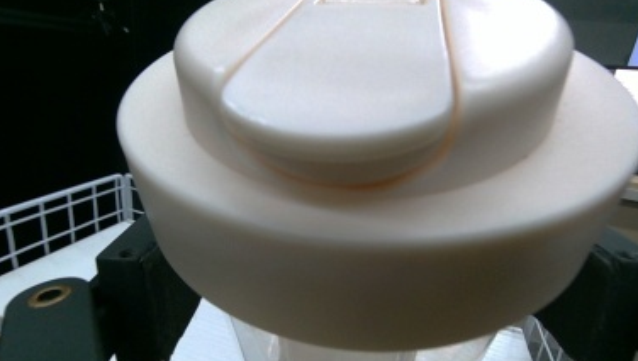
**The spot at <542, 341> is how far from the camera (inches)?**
10.0 inches

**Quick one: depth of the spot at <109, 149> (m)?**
1.342 metres

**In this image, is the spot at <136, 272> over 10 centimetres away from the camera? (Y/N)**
N

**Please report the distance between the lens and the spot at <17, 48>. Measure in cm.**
102.8 centimetres

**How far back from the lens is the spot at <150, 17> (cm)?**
128.4 centimetres

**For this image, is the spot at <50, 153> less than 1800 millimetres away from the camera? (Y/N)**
Y

